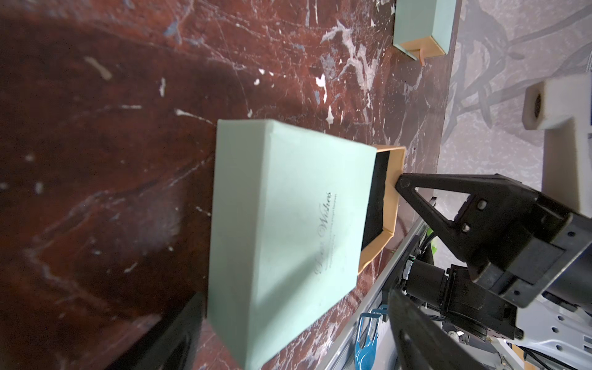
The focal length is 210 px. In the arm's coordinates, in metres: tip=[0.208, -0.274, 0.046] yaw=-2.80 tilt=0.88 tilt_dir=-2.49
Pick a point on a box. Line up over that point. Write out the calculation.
Box: pixel (293, 176)
Where the gripper would land: (293, 300)
Gap right in the picture ≈ 0.000 m
Gap up in the picture ≈ 0.055 m
Picture right, in the arm's axes = (cos(yaw), sin(yaw)) = (cos(-2.80), sin(-2.80)) = (-0.942, -0.335)
Picture up, in the arm's axes = (-sin(yaw), cos(yaw)) = (0.335, -0.942)
Move = gap right × picture right + gap up × picture up = 0.000 × (-0.942, -0.335) + 0.055 × (0.335, -0.942) = (0.018, -0.052) m
Target = tip + move = (0.208, -0.274) + (0.018, -0.052) = (0.226, -0.326) m
Distance to move = √(0.018² + (-0.052)²) = 0.055 m
Lined up before the move (within 0.02 m)? 0.055 ≥ 0.02, so no
